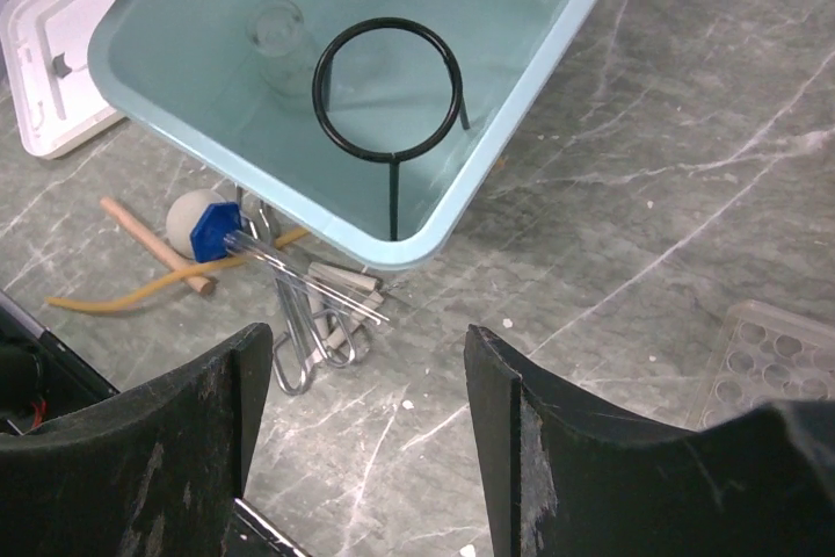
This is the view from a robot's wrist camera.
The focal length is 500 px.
The forward offset of the teal tub located at column 178, row 63 from the gripper's fingertips along the approach axis is 20 cm.
In the photo, the blue cap located at column 219, row 223 is found to the left of the gripper.
To center on the teal tub located at column 178, row 63, the arm must translate left.
Along where the gripper points, the separation between its tips and the blue cap located at column 219, row 223 is 21 cm.
